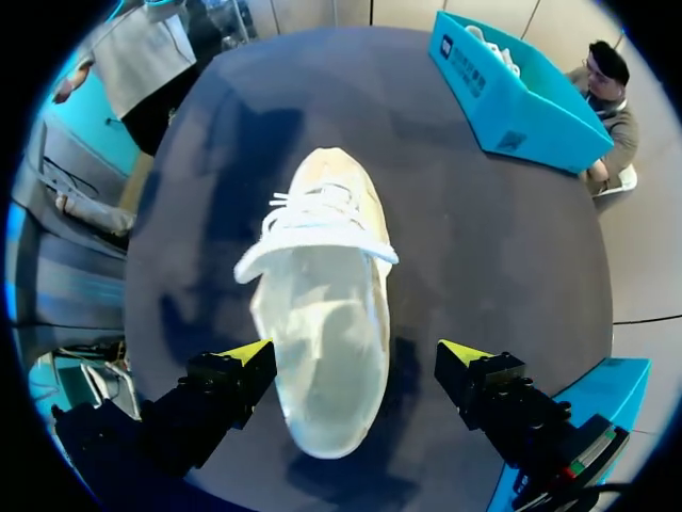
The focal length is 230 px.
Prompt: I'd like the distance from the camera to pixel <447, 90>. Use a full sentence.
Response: The camera sees pixel <447, 90> at a depth of 31.8 cm.

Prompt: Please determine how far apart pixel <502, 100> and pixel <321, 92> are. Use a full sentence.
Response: The distance of pixel <502, 100> from pixel <321, 92> is about 29.9 cm.

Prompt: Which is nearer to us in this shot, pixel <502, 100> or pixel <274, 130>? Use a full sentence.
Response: Between pixel <502, 100> and pixel <274, 130>, the one more in the foreground is pixel <502, 100>.

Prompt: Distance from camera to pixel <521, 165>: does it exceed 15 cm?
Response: Yep.

